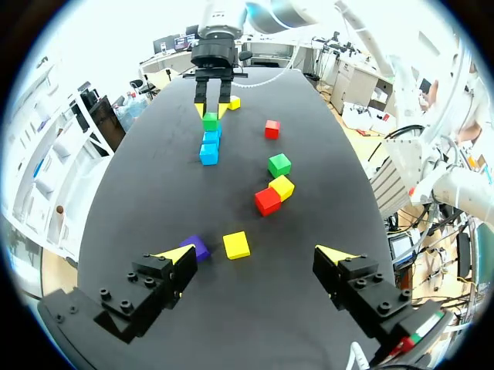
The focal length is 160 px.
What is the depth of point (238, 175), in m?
0.305
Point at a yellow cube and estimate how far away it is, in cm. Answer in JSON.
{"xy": [235, 242], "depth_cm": 21.1}
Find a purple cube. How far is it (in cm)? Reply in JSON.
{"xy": [201, 250], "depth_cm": 20.3}
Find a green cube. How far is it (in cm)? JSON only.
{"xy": [279, 163], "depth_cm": 28.2}
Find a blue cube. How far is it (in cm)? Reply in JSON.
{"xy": [208, 154], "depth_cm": 29.5}
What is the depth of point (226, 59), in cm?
20.8
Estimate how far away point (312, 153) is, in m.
0.339
